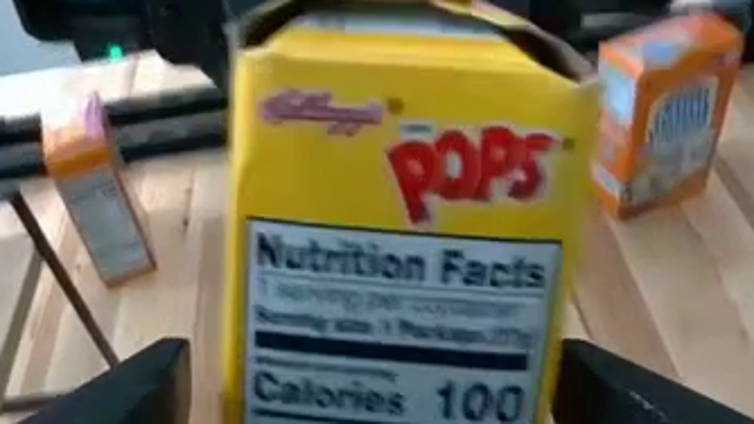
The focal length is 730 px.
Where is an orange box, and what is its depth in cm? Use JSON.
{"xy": [80, 154], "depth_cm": 47.3}
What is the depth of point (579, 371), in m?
0.097
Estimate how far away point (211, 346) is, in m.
0.499
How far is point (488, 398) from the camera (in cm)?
8.8
